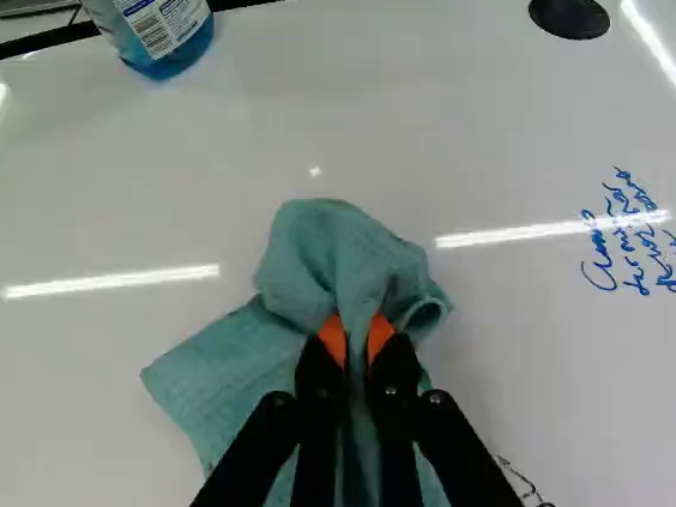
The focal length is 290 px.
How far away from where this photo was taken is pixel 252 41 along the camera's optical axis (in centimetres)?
35.0

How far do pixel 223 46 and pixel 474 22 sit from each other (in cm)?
28.6

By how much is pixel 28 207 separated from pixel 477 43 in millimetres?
485

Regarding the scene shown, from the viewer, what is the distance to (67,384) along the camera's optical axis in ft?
0.704

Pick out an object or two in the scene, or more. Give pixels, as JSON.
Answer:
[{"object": "soft green cloth towel", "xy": [229, 380]}]

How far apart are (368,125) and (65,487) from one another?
371 mm

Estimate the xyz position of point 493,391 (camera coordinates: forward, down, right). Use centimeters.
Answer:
(18.2, 9.4, 10.6)

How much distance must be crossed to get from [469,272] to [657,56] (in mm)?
337

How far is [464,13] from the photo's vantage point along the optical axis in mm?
338

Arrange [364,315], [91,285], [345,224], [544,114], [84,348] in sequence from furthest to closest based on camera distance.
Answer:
[544,114]
[91,285]
[84,348]
[345,224]
[364,315]

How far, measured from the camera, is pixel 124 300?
237 millimetres

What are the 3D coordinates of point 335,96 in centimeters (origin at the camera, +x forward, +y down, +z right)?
(30.5, -15.9, -0.2)

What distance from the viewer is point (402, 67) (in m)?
0.312

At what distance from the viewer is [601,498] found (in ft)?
0.494

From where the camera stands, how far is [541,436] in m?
0.168

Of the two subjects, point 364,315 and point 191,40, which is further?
point 191,40

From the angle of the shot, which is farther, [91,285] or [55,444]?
[91,285]

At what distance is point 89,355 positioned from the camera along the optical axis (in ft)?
0.728
